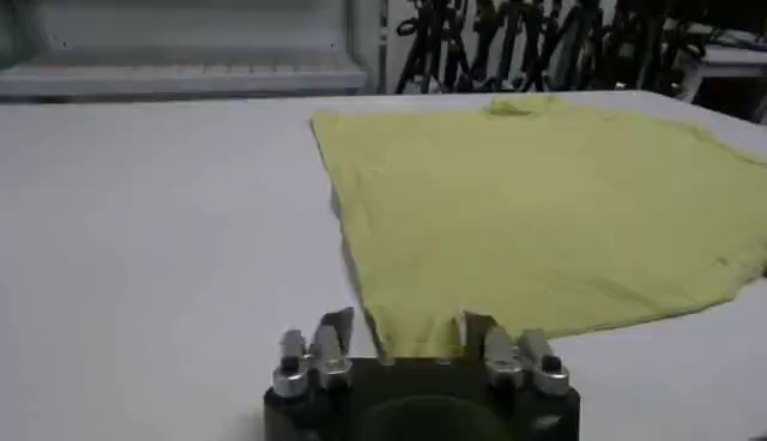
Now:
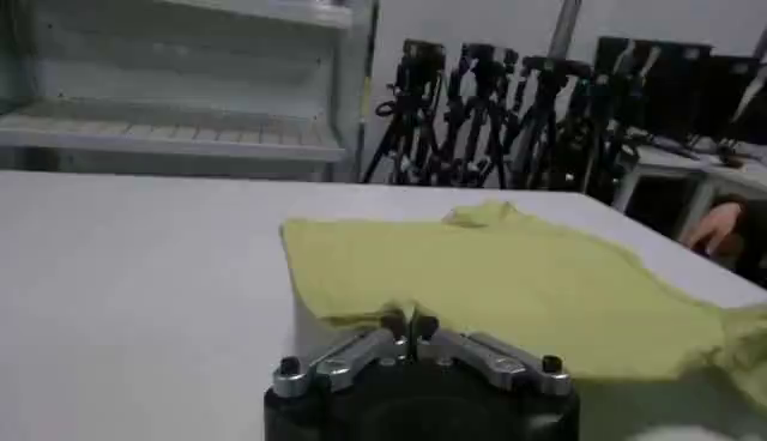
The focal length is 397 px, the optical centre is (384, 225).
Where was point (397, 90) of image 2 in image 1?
[418, 3]
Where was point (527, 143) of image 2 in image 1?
[570, 50]
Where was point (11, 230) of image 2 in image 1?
[3, 157]
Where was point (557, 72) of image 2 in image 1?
out of view
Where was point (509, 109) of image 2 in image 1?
[547, 15]
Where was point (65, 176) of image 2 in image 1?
[63, 107]
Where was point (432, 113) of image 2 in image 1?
[459, 23]
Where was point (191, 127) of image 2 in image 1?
[199, 64]
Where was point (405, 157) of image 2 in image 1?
[433, 79]
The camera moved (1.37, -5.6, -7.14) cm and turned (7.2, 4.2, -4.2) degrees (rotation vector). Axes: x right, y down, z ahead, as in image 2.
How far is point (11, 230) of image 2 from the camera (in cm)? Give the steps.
In image 1: (3, 157)
Lens distortion: small
Without the rotation = (3, 157) rotated by (-7.2, -4.2, 4.2) degrees = (-44, 174)
Disparity in y = 174 - 230 = -56 px
Pixels from centre = 174 - 225 = -51 px
Depth = (focal length * move down - pixels from centre * move ahead) / disparity = (397 * (-5.6) - (-51) * (-7.14)) / (-56) = (-2223.2 - 364.14) / (-56) = -2587.34 / (-56) = 46.2 cm
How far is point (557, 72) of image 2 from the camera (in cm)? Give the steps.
In image 1: out of view, so can't triangulate
Depth by eye: about 142.1 cm
